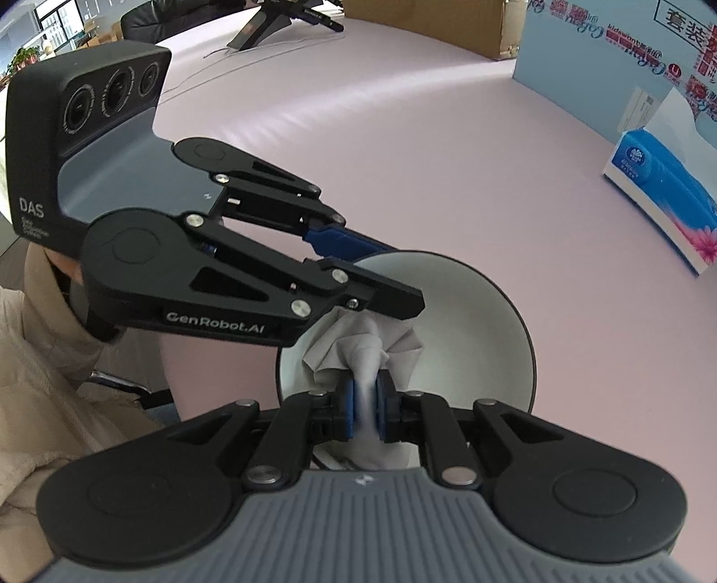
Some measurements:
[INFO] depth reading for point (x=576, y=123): 13 inches
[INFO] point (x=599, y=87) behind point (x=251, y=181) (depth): 5 inches
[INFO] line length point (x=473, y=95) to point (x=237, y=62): 16 inches
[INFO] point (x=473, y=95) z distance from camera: 14 inches
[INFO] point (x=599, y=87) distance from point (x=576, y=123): 3 inches
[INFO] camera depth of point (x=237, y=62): 18 inches
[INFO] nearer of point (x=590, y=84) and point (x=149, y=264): Point (x=149, y=264)
